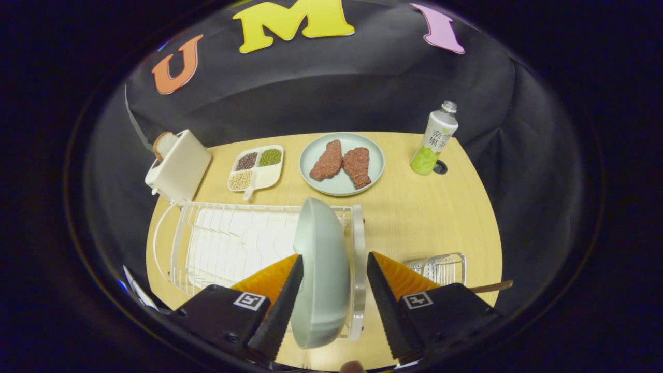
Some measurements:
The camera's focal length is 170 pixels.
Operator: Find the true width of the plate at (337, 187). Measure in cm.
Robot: Just about 21.8 centimetres.
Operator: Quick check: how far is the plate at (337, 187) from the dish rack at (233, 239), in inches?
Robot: Looks like 11.2 inches.
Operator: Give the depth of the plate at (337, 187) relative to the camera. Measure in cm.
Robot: Approximately 39.0 centimetres.
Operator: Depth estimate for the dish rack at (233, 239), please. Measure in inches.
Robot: It's about 12.5 inches away.
